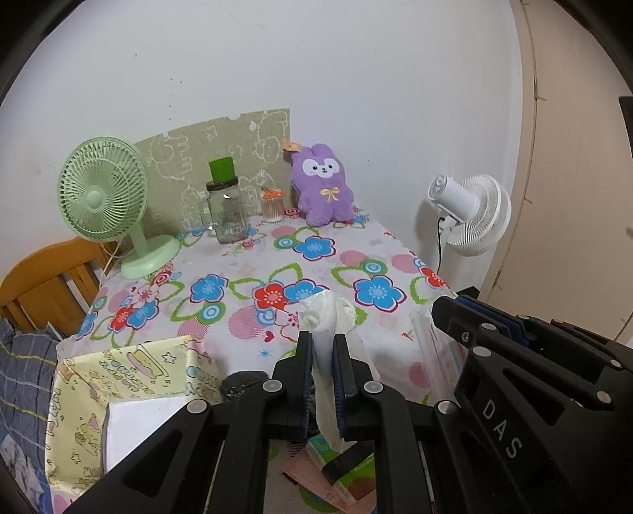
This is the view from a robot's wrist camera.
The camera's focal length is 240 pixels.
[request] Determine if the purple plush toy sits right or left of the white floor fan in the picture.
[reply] left
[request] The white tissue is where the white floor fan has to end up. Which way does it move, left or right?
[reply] left
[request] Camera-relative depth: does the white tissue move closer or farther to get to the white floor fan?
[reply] farther
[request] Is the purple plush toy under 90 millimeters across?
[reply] no
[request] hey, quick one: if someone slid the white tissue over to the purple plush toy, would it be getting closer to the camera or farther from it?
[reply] farther
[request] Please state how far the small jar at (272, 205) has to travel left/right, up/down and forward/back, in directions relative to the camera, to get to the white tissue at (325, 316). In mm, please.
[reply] right: 117 millimeters, down: 192 millimeters, back: 450 millimeters
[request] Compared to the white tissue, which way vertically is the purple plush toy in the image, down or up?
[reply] up
